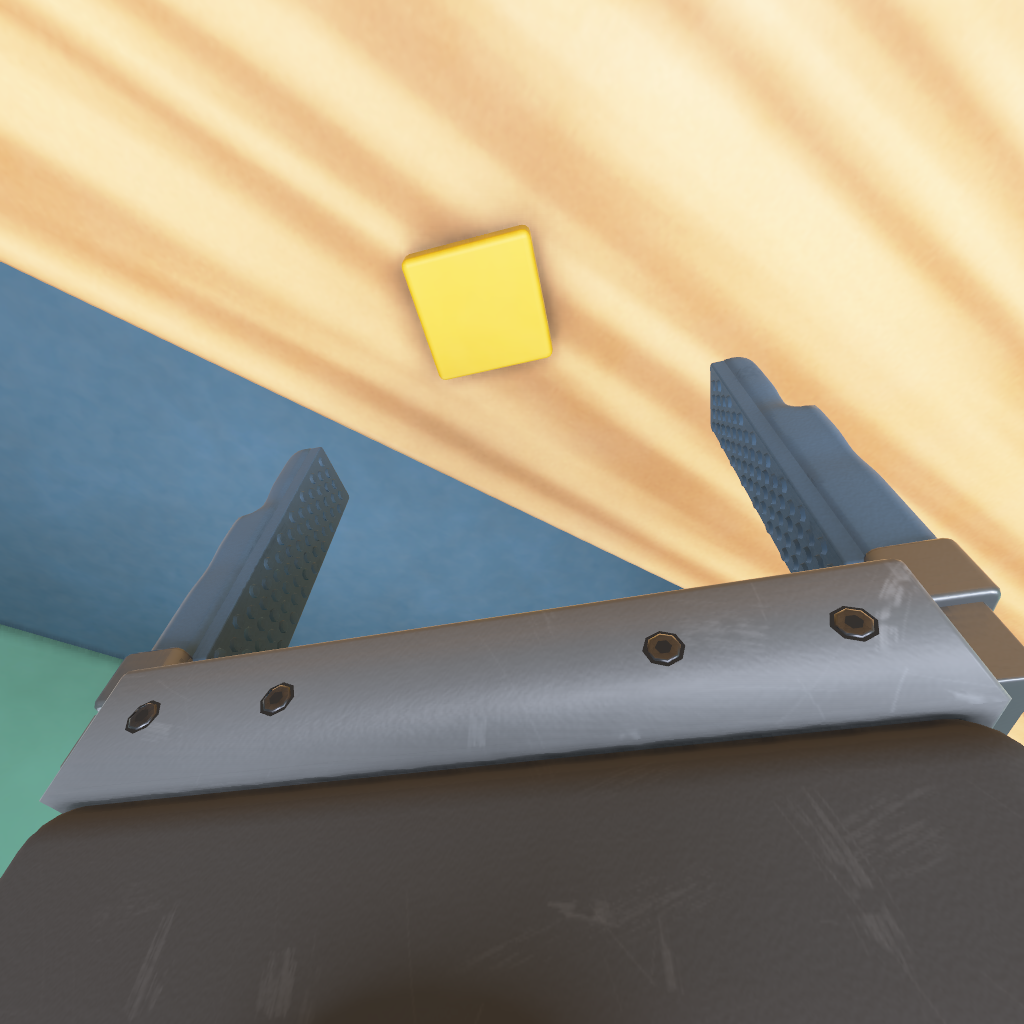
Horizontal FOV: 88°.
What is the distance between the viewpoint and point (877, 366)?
23.2 cm

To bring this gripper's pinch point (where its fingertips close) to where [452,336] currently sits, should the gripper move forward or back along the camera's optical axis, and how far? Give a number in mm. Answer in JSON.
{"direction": "forward", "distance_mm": 60}

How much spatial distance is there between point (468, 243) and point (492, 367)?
0.157 feet

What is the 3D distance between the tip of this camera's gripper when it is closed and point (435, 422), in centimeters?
10.8

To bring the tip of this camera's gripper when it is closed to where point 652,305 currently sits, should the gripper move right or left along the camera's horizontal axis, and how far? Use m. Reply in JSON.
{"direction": "right", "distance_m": 0.058}

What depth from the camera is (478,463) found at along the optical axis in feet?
0.876

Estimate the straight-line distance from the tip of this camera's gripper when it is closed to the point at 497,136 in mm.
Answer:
111

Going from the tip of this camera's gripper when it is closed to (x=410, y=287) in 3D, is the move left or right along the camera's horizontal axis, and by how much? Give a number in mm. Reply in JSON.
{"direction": "left", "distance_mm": 39}

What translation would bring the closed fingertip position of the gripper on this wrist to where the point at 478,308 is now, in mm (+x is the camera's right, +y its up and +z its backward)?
(-13, 58, -53)

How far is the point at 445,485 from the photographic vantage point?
1.199 m

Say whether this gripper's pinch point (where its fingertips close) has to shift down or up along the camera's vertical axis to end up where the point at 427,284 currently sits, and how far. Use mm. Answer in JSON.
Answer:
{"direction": "up", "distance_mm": 65}

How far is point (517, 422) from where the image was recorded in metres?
0.252

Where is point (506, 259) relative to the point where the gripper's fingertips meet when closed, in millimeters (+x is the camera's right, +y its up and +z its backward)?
(-2, 71, -41)

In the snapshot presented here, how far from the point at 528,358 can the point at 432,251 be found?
2.14 inches

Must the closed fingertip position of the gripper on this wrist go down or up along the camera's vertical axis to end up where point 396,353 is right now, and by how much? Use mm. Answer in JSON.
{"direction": "up", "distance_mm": 47}

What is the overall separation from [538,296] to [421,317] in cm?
4.7

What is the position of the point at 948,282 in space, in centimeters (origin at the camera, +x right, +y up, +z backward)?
(17.4, 9.1, -20.9)

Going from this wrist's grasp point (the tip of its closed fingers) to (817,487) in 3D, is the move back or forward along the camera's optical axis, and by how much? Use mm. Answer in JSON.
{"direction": "back", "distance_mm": 60}

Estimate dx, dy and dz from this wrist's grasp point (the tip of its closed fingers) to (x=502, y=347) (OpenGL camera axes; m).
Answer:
(-0.004, 0.045, -0.063)

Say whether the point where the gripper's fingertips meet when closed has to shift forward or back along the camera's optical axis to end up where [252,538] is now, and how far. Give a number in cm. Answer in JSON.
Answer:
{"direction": "back", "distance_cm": 2.9}
